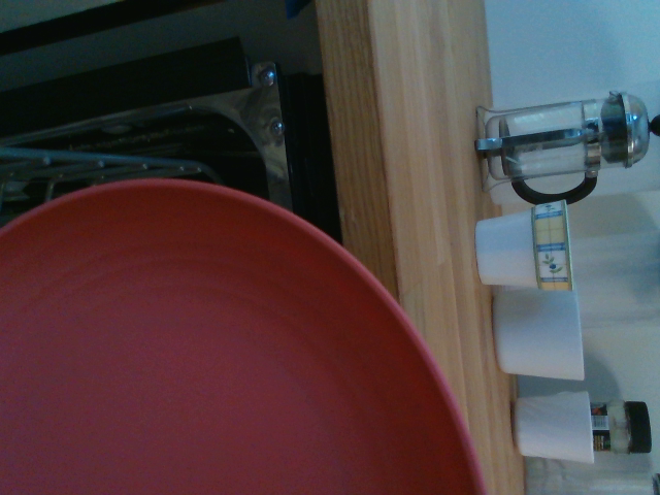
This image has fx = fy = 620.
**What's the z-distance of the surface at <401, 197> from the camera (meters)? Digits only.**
0.312

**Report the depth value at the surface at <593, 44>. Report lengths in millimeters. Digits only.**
801

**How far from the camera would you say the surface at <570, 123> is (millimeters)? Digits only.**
604

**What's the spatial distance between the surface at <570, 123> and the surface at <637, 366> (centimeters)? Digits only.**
40.8

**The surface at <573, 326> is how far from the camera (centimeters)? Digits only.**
61.9

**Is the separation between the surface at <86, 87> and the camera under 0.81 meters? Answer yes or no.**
Yes

